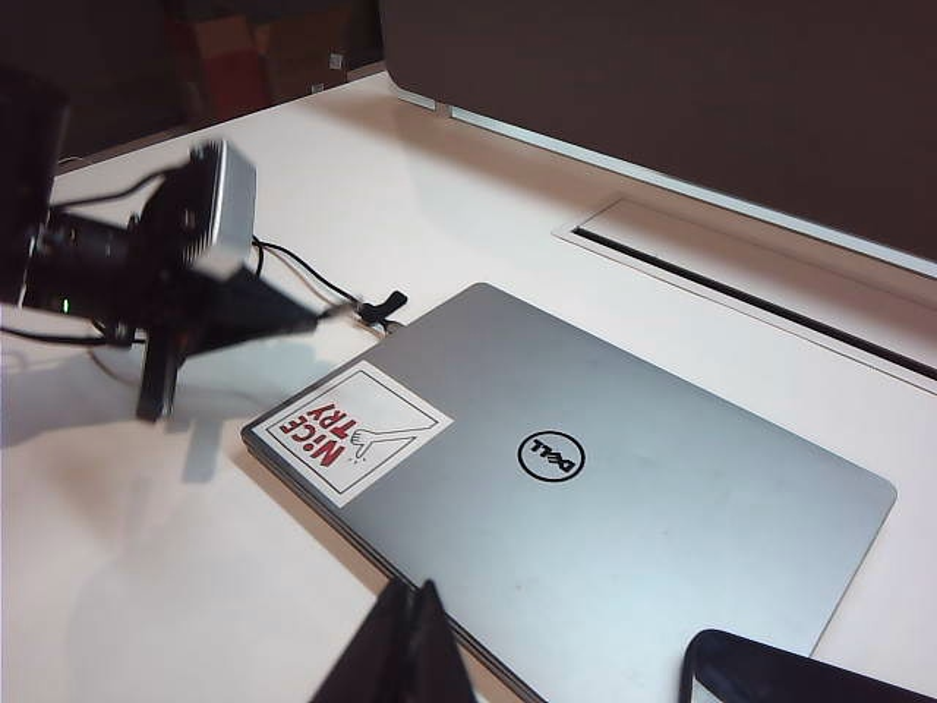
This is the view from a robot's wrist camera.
Query: How far ahead along the tool axis is the phone near column 762, row 672 from the TCP in mm?
Result: 113
Query: Left or right of the claw is the phone near column 762, row 672?
Result: right
